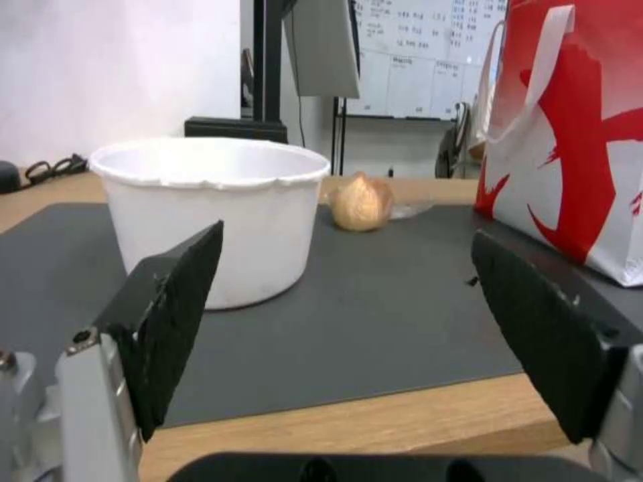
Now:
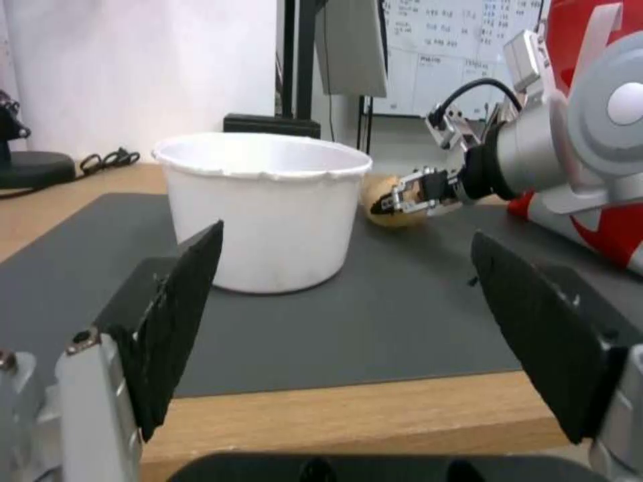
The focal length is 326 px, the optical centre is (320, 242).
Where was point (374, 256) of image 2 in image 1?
[336, 263]
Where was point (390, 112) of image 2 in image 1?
[363, 113]
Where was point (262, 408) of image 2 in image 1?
[202, 440]
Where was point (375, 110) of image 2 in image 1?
[349, 111]
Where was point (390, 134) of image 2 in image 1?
[364, 135]
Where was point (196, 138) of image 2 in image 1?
[146, 144]
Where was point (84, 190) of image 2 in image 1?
[28, 201]
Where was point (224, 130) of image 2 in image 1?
[185, 134]
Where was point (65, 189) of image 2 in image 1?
[7, 199]
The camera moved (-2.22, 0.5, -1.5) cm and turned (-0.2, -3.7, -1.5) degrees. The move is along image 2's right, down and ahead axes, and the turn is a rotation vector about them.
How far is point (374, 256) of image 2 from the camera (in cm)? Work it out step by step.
In image 1: (336, 263)
Lens distortion: small
With the camera's turn undone = (336, 263) rotated by (0.2, 3.7, 1.5) degrees = (357, 263)
Disparity in x = 357 - 374 = -17 px
Pixels from centre = 357 - 320 = 37 px
Depth = (focal length * move right - pixels from centre * move ahead) / disparity = (326 * (-2.22) - 37 * (-1.5)) / (-17) = (-723.72 - (-55.5)) / (-17) = -668.22 / (-17) = 39.3 cm
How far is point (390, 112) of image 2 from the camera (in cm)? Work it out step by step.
In image 1: (363, 113)
Lens distortion: small, but non-square pixels can throw off triangulation
Depth: about 285.2 cm
